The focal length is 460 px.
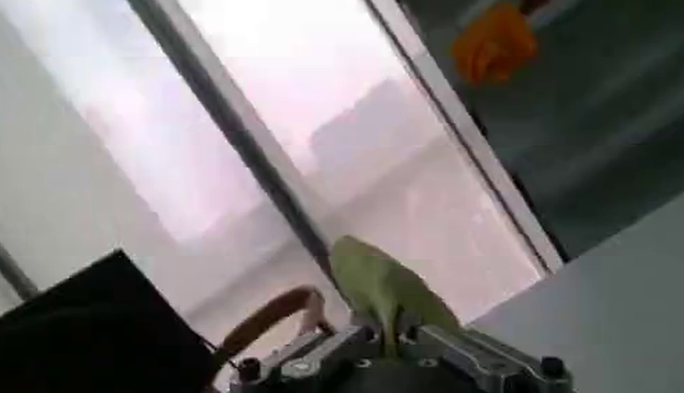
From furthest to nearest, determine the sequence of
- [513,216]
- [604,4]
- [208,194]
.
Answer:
1. [208,194]
2. [513,216]
3. [604,4]

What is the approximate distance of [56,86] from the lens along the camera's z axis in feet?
6.183

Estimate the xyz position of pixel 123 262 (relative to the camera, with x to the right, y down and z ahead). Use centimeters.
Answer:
(-41.5, 12.6, 87.9)

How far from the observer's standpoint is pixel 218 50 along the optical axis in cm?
176.6

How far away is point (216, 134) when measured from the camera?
6.059 ft

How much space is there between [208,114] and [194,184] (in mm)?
298

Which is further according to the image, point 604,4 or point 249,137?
point 249,137

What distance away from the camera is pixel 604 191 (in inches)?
56.04

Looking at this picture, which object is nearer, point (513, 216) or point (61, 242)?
point (513, 216)

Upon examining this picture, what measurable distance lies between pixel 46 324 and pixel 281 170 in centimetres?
116.5

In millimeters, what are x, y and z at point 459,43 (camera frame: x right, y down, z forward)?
(280, -366, 1090)

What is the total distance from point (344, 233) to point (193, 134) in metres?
0.723

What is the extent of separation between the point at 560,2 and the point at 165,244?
5.532ft

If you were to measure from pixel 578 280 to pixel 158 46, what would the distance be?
1737 mm

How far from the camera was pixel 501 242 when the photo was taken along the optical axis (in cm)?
173.4

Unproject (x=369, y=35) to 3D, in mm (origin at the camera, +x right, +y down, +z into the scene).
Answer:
(97, -579, 1652)

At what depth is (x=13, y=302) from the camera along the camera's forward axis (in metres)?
2.099

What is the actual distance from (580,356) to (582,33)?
1254 millimetres

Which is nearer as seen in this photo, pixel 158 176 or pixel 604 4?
pixel 604 4

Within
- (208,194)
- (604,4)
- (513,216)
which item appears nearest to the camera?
(604,4)

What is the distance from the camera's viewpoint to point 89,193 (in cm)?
195.9

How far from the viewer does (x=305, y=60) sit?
1.716 m

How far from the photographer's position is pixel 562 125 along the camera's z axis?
143.7 centimetres
